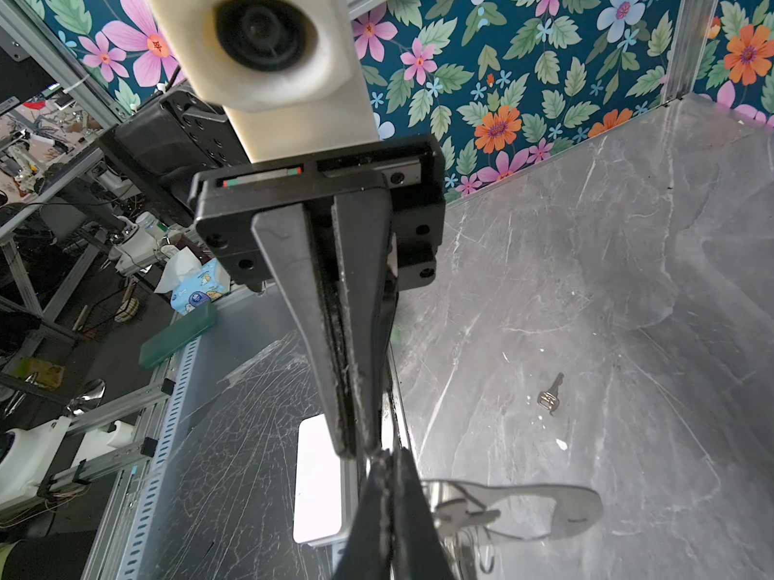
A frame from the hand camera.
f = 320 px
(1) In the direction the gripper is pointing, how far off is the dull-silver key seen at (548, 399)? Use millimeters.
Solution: 258 mm
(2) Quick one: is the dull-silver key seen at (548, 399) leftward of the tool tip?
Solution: No
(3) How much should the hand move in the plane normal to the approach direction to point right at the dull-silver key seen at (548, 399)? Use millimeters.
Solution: Right: 212 mm, down: 242 mm
